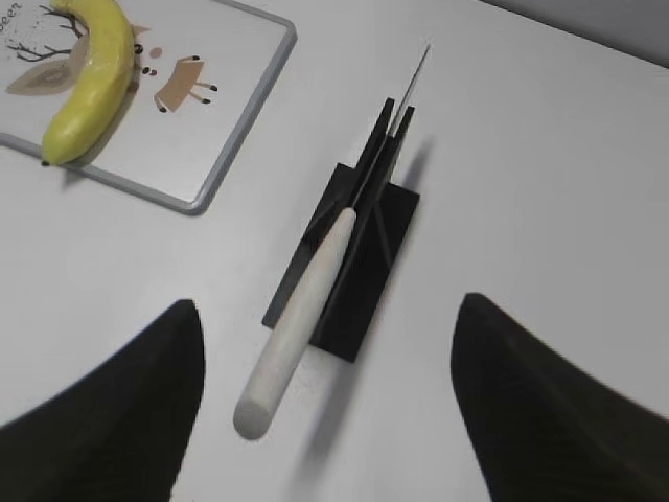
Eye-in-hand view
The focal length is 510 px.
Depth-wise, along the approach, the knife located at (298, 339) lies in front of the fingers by 4.3 inches.
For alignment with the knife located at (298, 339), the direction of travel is left.
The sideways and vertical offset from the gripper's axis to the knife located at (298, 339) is 0.6 inches to the left and 3.2 inches down.
